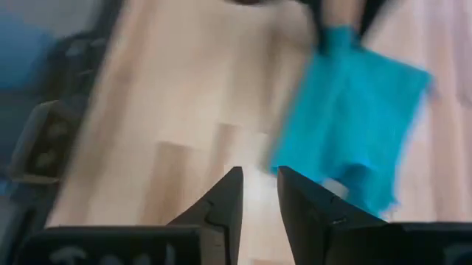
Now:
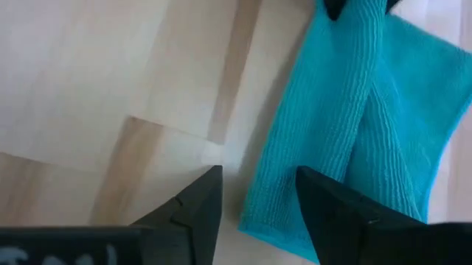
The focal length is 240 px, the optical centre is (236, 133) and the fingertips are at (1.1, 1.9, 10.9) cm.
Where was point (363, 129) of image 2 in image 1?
[341, 123]
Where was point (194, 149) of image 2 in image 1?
[251, 137]
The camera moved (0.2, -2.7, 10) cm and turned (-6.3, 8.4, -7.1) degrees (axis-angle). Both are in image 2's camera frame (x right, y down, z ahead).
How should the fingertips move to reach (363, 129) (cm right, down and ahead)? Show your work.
Same point in image 1: (341, 123)
Lens distortion: small
Corrected for the turn = (341, 123) rotated by (6.3, -8.4, 7.1) degrees = (304, 108)
Disparity in x = 304 − 363 = -59 px
Pixels from centre = 304 − 236 = 68 px
Depth = (focal length × move right − pixels from centre × move ahead) ÷ disparity = (240 × 0.2 − 68 × 10) ÷ (-59) = (48 − 680) ÷ (-59) = -632 ÷ (-59) = 10.7 cm
Right of the camera = (x − centre x) × depth ÷ focal length = (363 − 236) × 10.7 ÷ 240 = 5.7 cm
Down from the camera = (y − centre y) × depth ÷ focal length = (129 − 133) × 10.7 ÷ 240 = -0.2 cm
From the fingertips = (right, down, depth) − fingertips = (5.7, -0.2, 10.7) − (1.1, 1.9, 10.9) = (4.6, -2.1, -0.2) cm
Between the fingers? no
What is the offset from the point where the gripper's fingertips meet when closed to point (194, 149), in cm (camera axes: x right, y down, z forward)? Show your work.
Same point in image 1: (251, 137)
Lens distortion: small
Corrected for the turn = (251, 137) rotated by (6.3, -8.4, 7.1) degrees = (217, 110)
Disparity in y = 110 − 149 = -39 px
Pixels from centre = 110 − 133 = -23 px
Depth = (focal length × move down − pixels from centre × move ahead) ÷ disparity = (240 × (-2.7) − (-23) × 10) ÷ (-39) = (-648 − (-230)) ÷ (-39) = -418 ÷ (-39) = 10.7 cm
Right of the camera = (x − centre x) × depth ÷ focal length = (194 − 236) × 10.7 ÷ 240 = -1.9 cm
Down from the camera = (y − centre y) × depth ÷ focal length = (149 − 133) × 10.7 ÷ 240 = 0.7 cm
From the fingertips = (right, down, depth) − fingertips = (-1.9, 0.7, 10.7) − (1.1, 1.9, 10.9) = (-3.0, -1.2, -0.2) cm
Between the fingers? maybe
